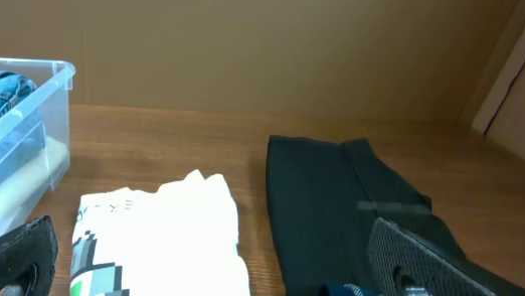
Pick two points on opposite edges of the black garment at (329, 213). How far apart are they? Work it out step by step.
Actual size ≈ 16.7 cm
Edges: (269, 216), (430, 209)
Size in pixels = √((430 - 269)² + (216 - 209)²) = 161 px
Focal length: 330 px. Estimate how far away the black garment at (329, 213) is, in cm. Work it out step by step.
Distance = focal length · actual size / size in pixels = 330 · 16.7 / 161 = 34.2 cm
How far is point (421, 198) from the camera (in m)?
0.351
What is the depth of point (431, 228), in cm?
31.8
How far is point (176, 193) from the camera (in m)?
0.356
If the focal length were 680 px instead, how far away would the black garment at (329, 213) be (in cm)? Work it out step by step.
Distance = focal length · actual size / size in pixels = 680 · 16.7 / 161 = 70.5 cm
